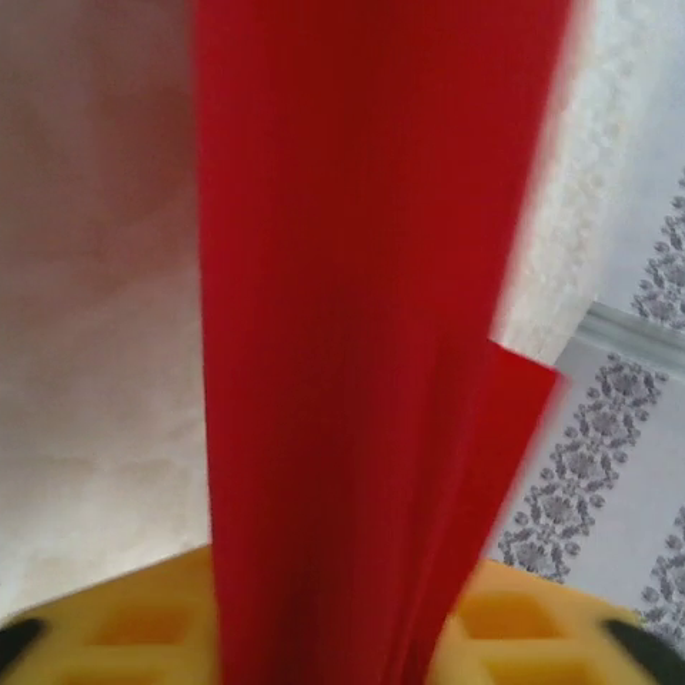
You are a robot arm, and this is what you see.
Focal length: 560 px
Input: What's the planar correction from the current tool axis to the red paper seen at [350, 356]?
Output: About 3 mm to the right and 41 mm up.
